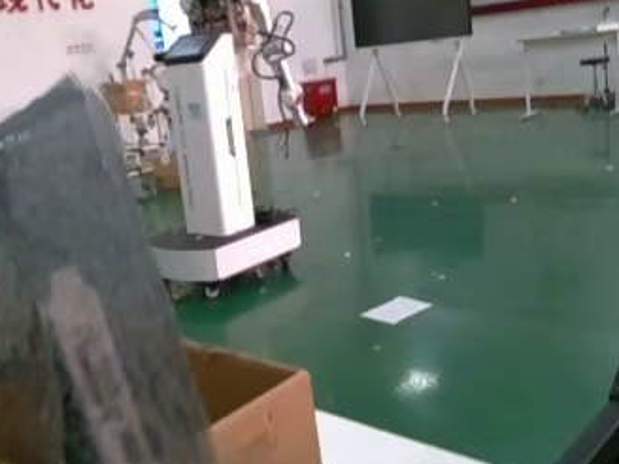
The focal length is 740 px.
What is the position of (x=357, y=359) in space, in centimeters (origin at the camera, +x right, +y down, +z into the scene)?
(16.2, 44.0, 258.7)

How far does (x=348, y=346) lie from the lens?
8.841 ft

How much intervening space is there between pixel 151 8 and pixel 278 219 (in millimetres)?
3889

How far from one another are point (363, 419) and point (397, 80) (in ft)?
19.88

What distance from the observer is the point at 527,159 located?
17.666 feet

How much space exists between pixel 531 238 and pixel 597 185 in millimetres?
1138

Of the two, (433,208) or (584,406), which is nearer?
(584,406)

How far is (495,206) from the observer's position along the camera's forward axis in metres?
4.30

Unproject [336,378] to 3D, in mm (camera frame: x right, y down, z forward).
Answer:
(86, 485, 2476)

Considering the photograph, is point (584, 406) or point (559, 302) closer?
point (584, 406)

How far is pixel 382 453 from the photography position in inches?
28.95

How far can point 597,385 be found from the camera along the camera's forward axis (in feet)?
7.48

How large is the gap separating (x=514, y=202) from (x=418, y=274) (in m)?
1.27

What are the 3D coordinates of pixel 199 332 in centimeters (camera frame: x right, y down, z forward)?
(-44.9, 40.7, 296.8)

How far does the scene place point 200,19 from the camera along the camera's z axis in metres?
3.49

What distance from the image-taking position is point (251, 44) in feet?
11.23

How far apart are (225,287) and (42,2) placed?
3701mm

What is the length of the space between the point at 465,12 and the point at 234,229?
4.40 meters

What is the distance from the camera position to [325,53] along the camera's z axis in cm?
803.8

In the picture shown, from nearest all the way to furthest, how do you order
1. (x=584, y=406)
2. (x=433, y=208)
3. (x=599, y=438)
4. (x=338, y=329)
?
(x=599, y=438), (x=584, y=406), (x=338, y=329), (x=433, y=208)

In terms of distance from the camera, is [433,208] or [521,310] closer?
[521,310]

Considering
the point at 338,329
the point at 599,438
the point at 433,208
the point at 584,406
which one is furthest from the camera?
the point at 433,208

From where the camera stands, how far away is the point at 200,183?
3404mm
